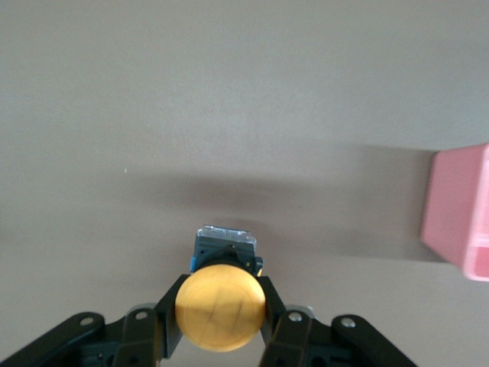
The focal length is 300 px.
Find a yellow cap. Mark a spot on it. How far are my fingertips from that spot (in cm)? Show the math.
Where the fingertips would meet: pixel (226, 292), depth ≈ 16.4 cm
Yellow cap: pixel (219, 302), depth ≈ 12.2 cm
Forward = object depth − fingertip depth = 12.2 − 16.4 = -4.2 cm
Right of the fingertips ≈ 0.0 cm
Down from the fingertips ≈ -1.1 cm
Total distance = √(forward² + right² + down²) = √((-4.2)² + 0.0² + (-1.1)²) = 4.3 cm
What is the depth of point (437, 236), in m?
0.269
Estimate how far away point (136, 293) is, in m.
0.296
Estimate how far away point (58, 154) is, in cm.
27.9
